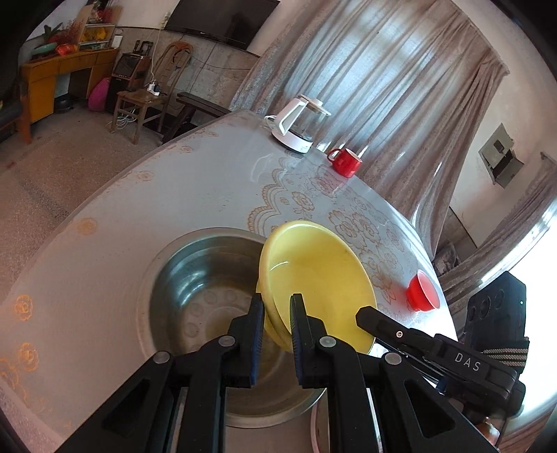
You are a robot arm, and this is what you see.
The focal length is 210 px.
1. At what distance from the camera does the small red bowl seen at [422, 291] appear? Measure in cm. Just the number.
38.4
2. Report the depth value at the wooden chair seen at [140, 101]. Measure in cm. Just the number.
120.9
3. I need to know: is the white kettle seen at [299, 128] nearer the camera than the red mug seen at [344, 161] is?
Yes.
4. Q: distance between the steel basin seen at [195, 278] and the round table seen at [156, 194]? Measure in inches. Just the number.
5.5
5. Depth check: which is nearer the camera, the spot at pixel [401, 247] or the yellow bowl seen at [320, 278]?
yellow bowl seen at [320, 278]
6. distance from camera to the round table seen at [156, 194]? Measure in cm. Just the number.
24.8
